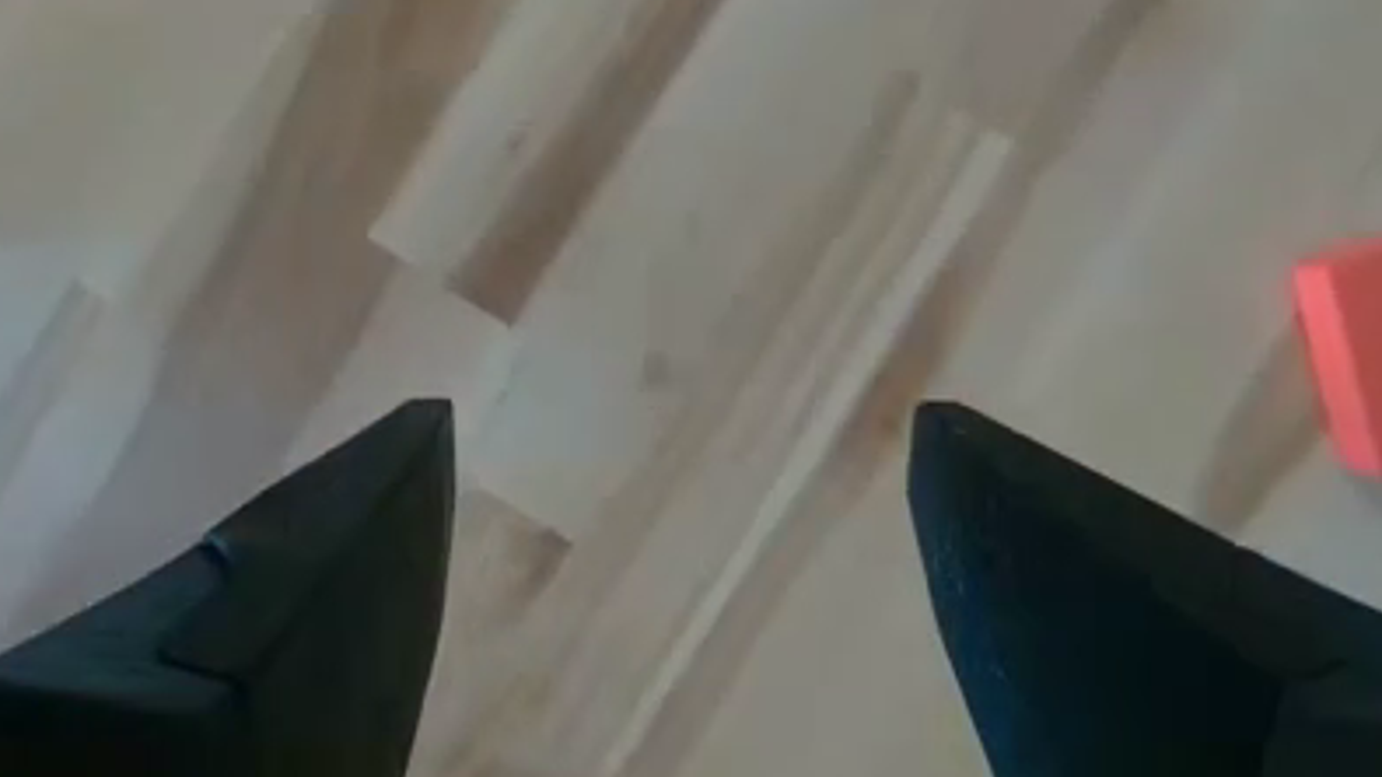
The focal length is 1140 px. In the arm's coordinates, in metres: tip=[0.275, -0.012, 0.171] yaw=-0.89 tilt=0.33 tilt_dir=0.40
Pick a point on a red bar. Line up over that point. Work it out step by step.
Red bar: at (1376, 355)
Where the gripper would land: (573, 313)
Error right in the picture ≈ 0.216 m
Error up in the picture ≈ -0.013 m
Picture right, in the arm's axes = (cos(yaw), sin(yaw)) = (cos(-0.89), sin(-0.89)) = (0.629, -0.777)
Picture up, in the arm's axes = (-sin(yaw), cos(yaw)) = (0.777, 0.629)
Move = error right × picture right + error up × picture up = 0.216 × (0.629, -0.777) + (-0.013) × (0.777, 0.629) = (0.126, -0.176) m
Target = tip + move = (0.275, -0.012) + (0.126, -0.176) = (0.401, -0.188) m
Distance to move = √(0.126² + (-0.176)²) = 0.216 m
Lined up before the move (within 0.02 m)? 0.216 ≥ 0.02, so no
